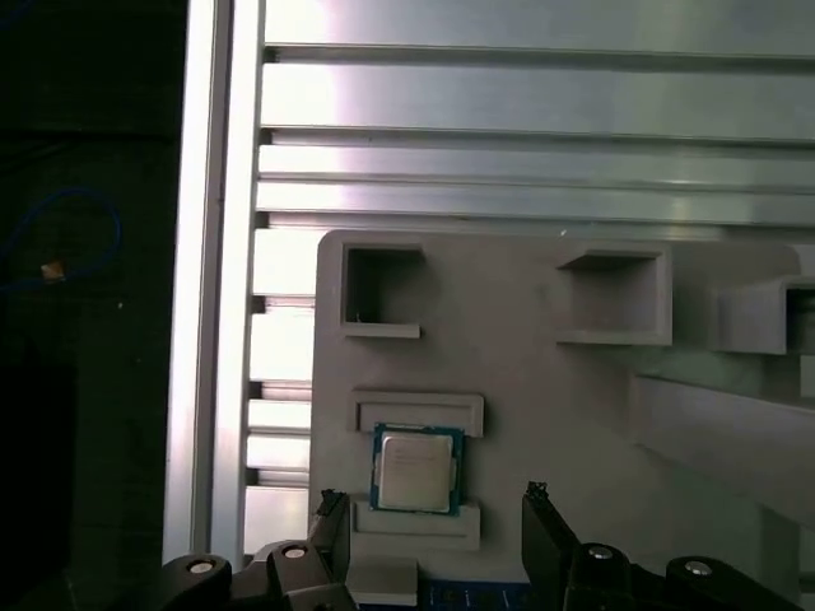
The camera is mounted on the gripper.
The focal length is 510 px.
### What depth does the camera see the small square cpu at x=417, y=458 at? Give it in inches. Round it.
Approximately 8 in

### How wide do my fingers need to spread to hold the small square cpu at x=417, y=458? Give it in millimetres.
Approximately 36 mm

